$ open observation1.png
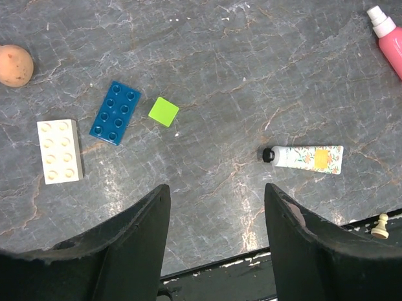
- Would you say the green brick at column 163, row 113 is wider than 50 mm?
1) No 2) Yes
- 1) No
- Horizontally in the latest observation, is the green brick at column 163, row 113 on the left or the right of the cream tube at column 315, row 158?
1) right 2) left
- 2) left
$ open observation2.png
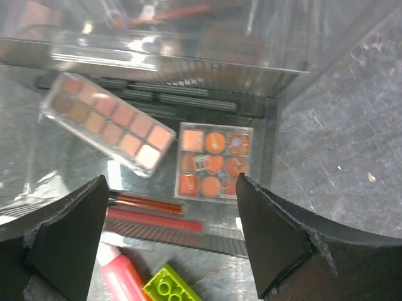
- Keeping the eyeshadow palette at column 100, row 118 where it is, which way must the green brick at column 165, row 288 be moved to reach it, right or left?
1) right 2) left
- 2) left
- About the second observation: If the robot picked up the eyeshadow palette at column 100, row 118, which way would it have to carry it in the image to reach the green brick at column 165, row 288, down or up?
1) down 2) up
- 1) down
